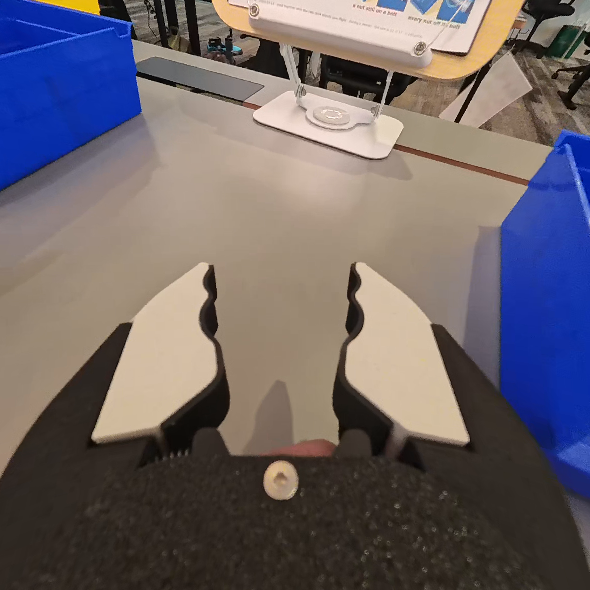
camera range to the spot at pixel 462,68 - 30.2 centimeters.
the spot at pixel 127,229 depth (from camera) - 26.6 centimeters.
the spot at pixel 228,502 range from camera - 4.7 centimeters.
